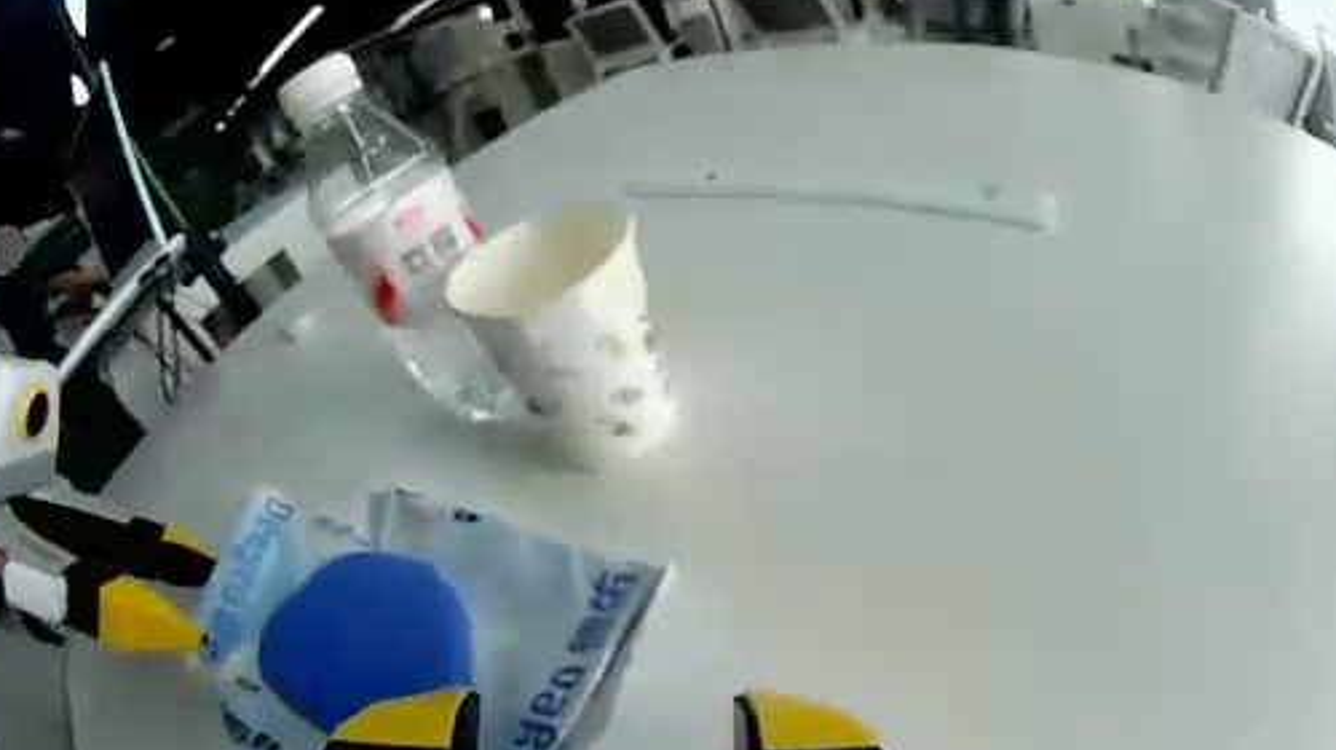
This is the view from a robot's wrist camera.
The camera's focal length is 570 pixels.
<question>Moving your eyes upward from the bottom of the picture, which do you hit first: the bottle at <386, 202> or the paper cup at <590, 328>?</question>
<answer>the paper cup</answer>
<question>Calling sorted(objects, key=lambda o: o.y) on pixel coordinates with y pointing down, which is last, the bottle at <386, 202> or the paper cup at <590, 328>?</question>
<answer>the paper cup</answer>
<question>If a wiper moved leftward across the whole photo, which would it pass later, the bottle at <386, 202> or the paper cup at <590, 328>?</question>
<answer>the bottle</answer>
<question>Suppose the image is rotated so its right edge becomes the top edge. Would the paper cup at <590, 328> be above or below the bottle at <386, 202>?</question>
<answer>above</answer>
